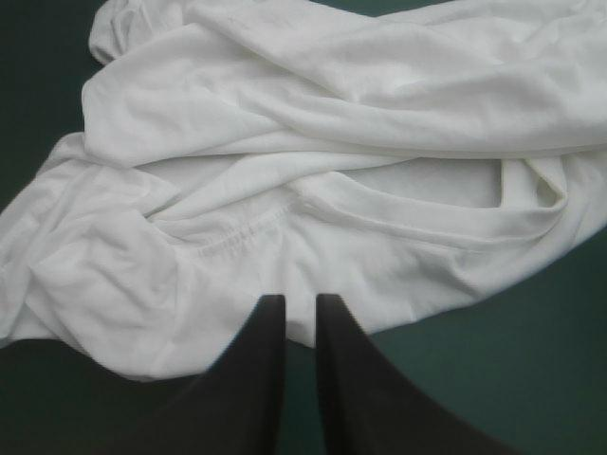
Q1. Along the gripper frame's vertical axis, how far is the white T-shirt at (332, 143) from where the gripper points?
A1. 0.2 inches up.

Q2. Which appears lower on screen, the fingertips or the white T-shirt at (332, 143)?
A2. The fingertips.

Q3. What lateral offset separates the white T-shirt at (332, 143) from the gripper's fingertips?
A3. 0.8 inches to the right.

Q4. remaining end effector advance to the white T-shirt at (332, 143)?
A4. 7.2 inches.

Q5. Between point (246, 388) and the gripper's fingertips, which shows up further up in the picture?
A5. The gripper's fingertips.

